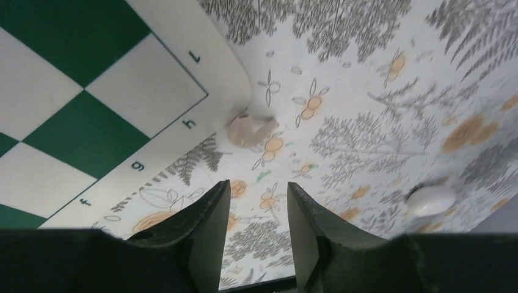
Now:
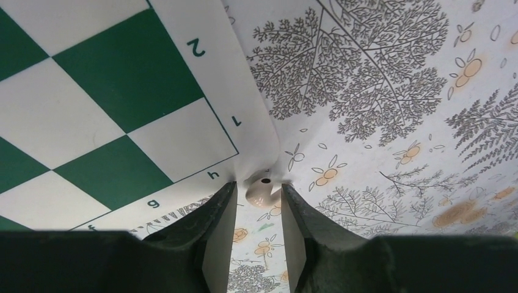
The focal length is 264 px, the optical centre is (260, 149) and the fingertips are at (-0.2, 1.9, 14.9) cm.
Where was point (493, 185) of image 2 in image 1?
[497, 93]
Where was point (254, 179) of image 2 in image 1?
[233, 120]
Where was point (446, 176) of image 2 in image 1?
[443, 89]
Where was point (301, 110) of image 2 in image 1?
[260, 30]
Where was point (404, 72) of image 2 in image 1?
out of view
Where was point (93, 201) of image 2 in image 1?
[75, 172]
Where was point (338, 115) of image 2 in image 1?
[302, 30]
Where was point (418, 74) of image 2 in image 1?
out of view
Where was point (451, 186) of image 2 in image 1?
[451, 101]
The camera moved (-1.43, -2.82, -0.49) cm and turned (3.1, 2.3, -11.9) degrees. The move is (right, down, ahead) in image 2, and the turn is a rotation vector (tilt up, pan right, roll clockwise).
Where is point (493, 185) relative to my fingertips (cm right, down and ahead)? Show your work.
In image 1: (497, 93)
Lens distortion: small
Without the rotation = (497, 93) rotated by (-3.1, -2.3, 11.9) degrees = (482, 156)
Disparity in y = 156 - 185 = -29 px
Pixels from centre = 156 - 149 = 7 px
Depth = (focal length * move down - pixels from centre * move ahead) / disparity = (264 * (-2.82) - 7 * (-0.49)) / (-29) = (-744.48 - (-3.43)) / (-29) = -741.05 / (-29) = 25.6 cm
Right of the camera ≈ 23.0 cm
Down from the camera ≈ 3.5 cm
Offset = (right, down, depth) - fingertips = (23.0, 3.5, 25.6) - (-0.2, 1.9, 14.9) = (23.2, 1.6, 10.7) cm
Would the fingertips close on that exact spot? no
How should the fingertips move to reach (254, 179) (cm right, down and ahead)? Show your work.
In image 1: (233, 120)
Lens distortion: small
Without the rotation = (233, 120) rotated by (-3.1, -2.3, 11.9) degrees = (228, 128)
Disparity in y = 128 - 179 = -51 px
Pixels from centre = 128 - 149 = -21 px
Depth = (focal length * move down - pixels from centre * move ahead) / disparity = (264 * (-2.82) - (-21) * (-0.49)) / (-51) = (-744.48 - 10.29) / (-51) = -754.77 / (-51) = 14.8 cm
Right of the camera = (x - centre x) * depth / focal length = (254 - 260) * 14.8 / 264 = -0.3 cm
Down from the camera = (y - centre y) * depth / focal length = (179 - 149) * 14.8 / 264 = 1.7 cm
Offset = (right, down, depth) - fingertips = (-0.3, 1.7, 14.8) - (-0.2, 1.9, 14.9) = (-0.1, -0.2, -0.1) cm
Would the fingertips close on that exact spot? yes
